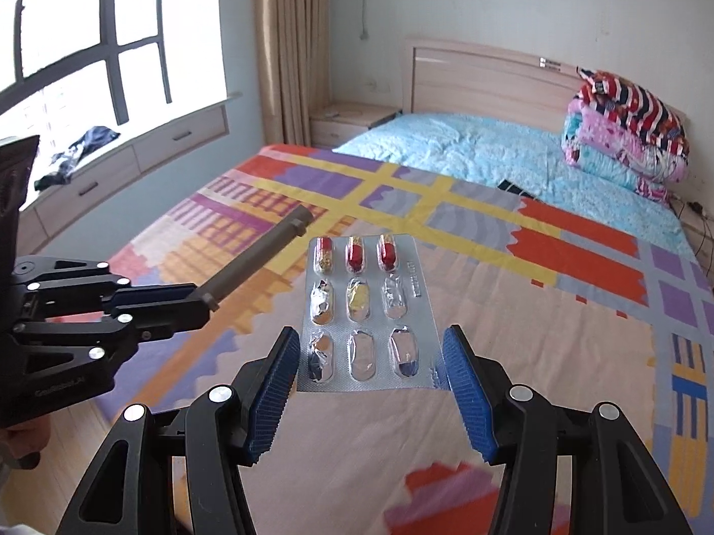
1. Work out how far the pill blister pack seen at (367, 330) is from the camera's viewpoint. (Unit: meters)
0.129 m
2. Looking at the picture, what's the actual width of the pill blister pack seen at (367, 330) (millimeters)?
57 mm
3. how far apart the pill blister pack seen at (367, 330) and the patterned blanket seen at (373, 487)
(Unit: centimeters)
11.4 cm
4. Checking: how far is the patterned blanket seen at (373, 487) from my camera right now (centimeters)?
15.5 cm
